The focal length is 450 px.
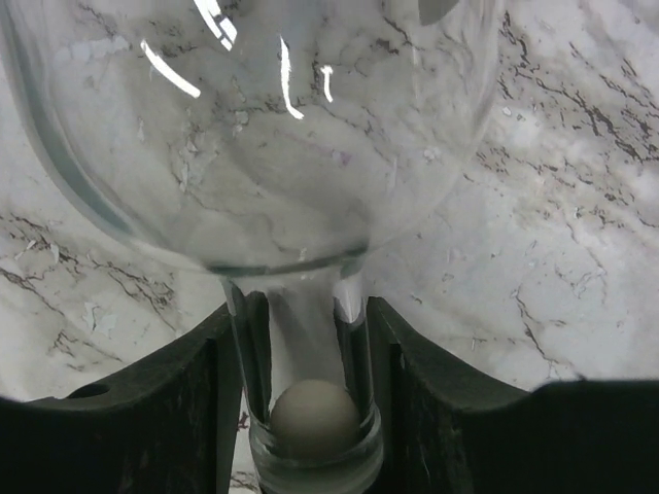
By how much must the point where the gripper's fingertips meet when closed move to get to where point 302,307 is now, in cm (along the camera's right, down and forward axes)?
(-0.3, 0.0, 0.2)

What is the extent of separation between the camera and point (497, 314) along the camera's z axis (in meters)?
0.148

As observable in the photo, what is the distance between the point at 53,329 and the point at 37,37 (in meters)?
0.105

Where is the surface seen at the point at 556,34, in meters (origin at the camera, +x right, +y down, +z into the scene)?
(0.065, -0.061, 0.127)

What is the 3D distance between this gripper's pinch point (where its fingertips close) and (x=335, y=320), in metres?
0.010

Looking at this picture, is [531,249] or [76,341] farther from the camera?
[76,341]

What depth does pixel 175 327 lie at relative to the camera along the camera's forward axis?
0.164 metres

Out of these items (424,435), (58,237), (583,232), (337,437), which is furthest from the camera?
(58,237)

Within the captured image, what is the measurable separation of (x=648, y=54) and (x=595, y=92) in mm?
16

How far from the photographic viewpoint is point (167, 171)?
0.488 feet

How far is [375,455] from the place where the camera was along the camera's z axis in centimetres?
11.7

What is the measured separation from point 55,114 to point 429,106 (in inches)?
4.87

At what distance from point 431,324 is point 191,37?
121mm

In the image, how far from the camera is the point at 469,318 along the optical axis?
0.150 m

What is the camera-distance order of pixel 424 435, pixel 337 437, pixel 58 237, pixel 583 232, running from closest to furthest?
pixel 424 435
pixel 337 437
pixel 583 232
pixel 58 237

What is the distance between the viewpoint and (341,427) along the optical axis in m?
0.115

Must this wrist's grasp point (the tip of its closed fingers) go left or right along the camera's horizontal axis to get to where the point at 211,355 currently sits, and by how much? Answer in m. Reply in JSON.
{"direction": "left", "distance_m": 0.020}

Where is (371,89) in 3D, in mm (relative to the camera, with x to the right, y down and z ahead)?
(13, -48, 136)

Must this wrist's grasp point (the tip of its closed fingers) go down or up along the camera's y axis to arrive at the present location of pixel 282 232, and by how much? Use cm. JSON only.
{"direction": "up", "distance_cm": 2.5}

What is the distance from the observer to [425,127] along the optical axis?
137mm

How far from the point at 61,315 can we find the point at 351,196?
120mm

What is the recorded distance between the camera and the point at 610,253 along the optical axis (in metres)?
0.140

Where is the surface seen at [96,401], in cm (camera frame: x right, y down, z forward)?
(-3.5, 2.3, 6.5)

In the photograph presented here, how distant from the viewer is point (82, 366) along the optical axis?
173mm

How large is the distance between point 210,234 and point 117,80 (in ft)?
0.189

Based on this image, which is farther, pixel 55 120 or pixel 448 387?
pixel 55 120
